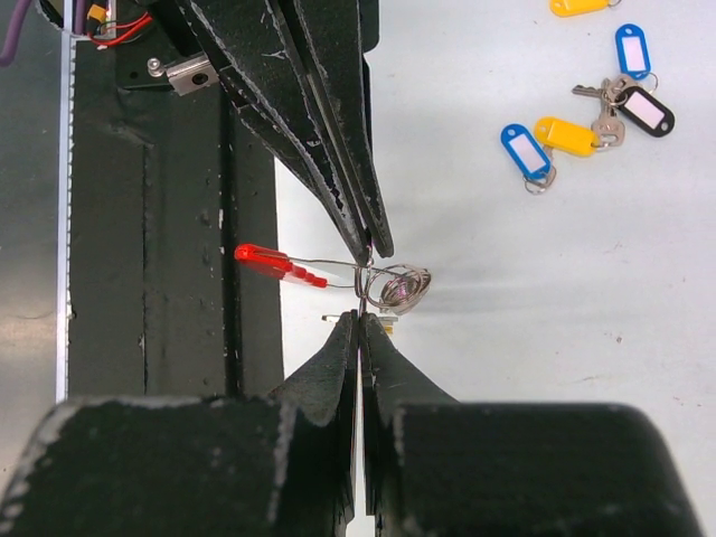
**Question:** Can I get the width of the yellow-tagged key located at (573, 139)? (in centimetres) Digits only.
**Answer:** 2.2

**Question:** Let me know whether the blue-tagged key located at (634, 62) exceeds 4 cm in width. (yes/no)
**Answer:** No.

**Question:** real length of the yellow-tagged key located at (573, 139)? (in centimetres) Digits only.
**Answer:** 4.8

